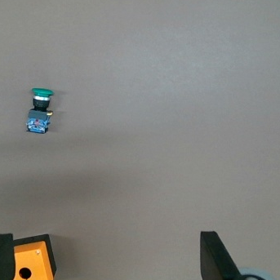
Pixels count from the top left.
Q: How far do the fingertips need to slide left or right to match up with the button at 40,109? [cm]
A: I'd say 14.4 cm left.
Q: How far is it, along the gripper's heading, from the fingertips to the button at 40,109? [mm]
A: Roughly 414 mm.
